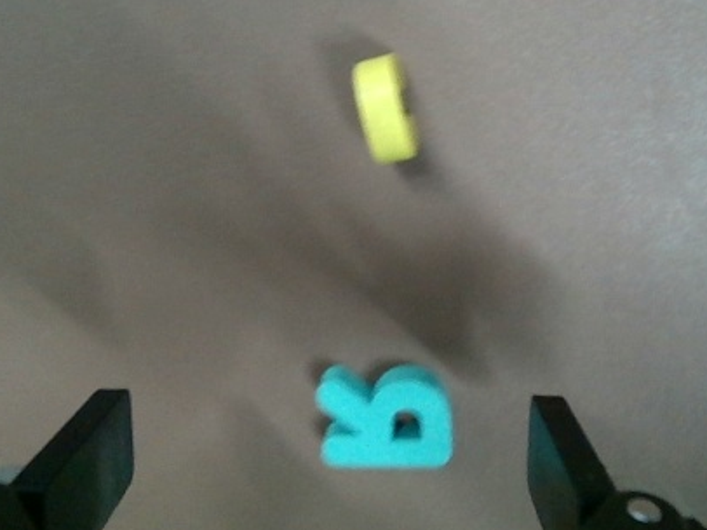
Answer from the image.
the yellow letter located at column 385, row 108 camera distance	0.142 metres.
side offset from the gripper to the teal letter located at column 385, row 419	Right 0.013 metres.
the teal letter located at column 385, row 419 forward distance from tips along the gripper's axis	0.010 metres.
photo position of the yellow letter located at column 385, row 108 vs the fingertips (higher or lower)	Higher.
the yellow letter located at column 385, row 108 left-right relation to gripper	Right.
